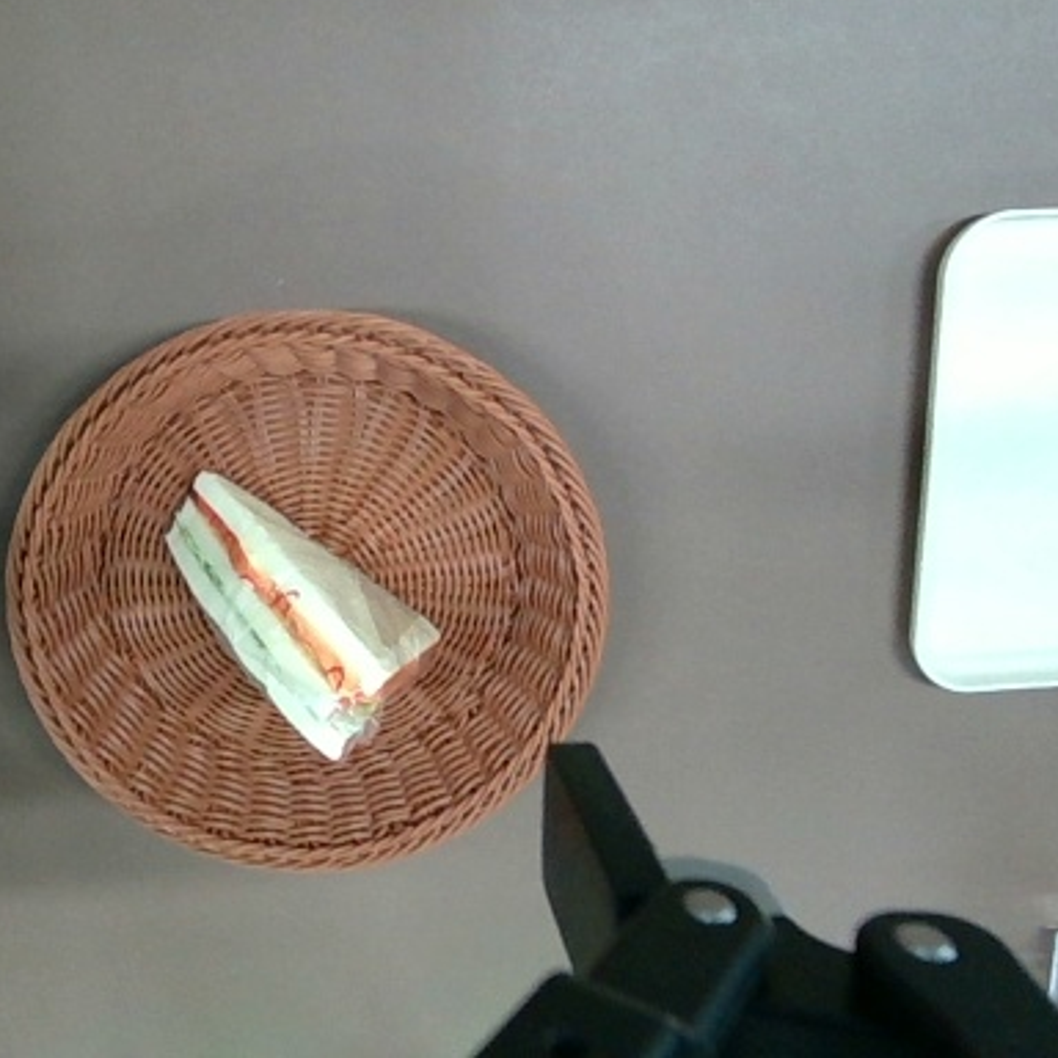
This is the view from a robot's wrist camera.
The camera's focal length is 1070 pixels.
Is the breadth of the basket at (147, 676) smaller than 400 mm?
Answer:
yes
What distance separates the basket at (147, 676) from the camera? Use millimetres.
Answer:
~570 mm
